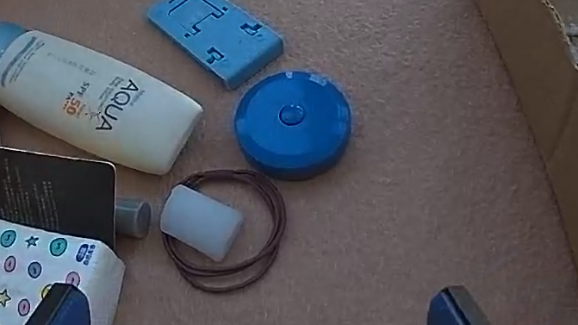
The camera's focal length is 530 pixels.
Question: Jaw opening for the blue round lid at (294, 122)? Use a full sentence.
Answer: Edge to edge, the blue round lid at (294, 122) spans 4.9 cm.

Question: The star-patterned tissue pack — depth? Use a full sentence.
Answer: The z-distance from the camera to the star-patterned tissue pack is 19.1 cm.

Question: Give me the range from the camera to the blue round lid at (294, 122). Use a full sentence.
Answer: The camera sees the blue round lid at (294, 122) at a depth of 22.2 cm.

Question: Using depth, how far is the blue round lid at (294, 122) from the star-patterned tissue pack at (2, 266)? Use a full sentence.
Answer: Between the blue round lid at (294, 122) and the star-patterned tissue pack at (2, 266), the distance is 13.4 cm.

